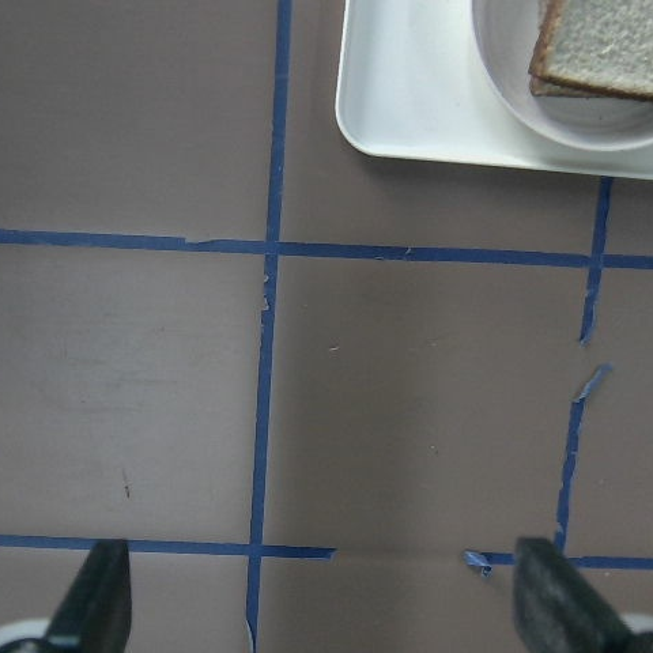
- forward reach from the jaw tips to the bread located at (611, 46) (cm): 27.9
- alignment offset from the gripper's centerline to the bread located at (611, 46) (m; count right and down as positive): (0.211, -0.212)
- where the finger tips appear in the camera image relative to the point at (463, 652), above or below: above
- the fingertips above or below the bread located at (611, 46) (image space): below
